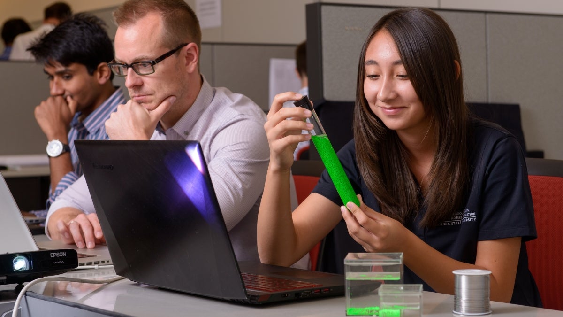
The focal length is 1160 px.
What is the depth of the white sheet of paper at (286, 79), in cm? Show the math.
Endpoints: (270, 59), (269, 106)
Physical size ≈ 23.9 cm
Size in the image = √((270 - 269)² + (106 - 59)²) = 47 px
Distance = focal length · physical size / size in the image = 1160 · 23.9 / 47 = 589.9 cm
